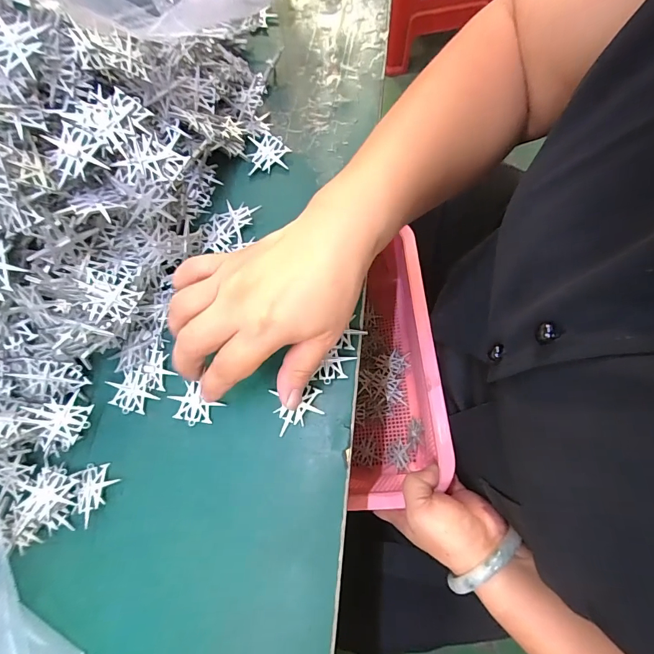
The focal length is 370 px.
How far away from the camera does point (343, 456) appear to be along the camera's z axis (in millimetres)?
250

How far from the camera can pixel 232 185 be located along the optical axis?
1.054 feet

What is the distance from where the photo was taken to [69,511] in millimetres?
254

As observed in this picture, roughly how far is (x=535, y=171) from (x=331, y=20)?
273 mm

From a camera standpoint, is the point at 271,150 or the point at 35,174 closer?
the point at 35,174

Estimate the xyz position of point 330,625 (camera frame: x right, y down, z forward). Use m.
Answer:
(0.002, 0.186, 0.225)

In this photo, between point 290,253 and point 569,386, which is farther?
point 290,253

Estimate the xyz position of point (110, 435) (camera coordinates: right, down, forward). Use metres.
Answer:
(-0.157, 0.079, 0.270)

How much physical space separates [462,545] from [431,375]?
136 mm

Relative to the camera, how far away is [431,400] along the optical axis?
1.088ft

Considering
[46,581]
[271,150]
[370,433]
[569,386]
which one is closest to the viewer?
[569,386]

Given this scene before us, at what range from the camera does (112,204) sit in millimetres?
246

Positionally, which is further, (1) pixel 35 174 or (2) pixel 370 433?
(2) pixel 370 433

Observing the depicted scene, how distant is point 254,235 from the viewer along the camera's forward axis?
30.7 centimetres

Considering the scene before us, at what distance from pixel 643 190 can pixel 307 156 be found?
24.1cm

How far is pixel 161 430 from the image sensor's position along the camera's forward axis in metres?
0.27

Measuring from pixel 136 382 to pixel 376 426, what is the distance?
0.820 ft

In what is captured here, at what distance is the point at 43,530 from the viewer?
0.25 metres

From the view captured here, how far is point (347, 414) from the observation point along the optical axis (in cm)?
25.8

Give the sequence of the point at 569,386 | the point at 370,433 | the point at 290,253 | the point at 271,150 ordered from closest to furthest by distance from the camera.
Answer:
the point at 569,386
the point at 290,253
the point at 271,150
the point at 370,433

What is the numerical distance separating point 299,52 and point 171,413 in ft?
1.12

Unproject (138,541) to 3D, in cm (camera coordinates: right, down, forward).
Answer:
(-12.5, 14.3, 24.5)

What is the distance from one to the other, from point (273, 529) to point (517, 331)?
0.19 meters
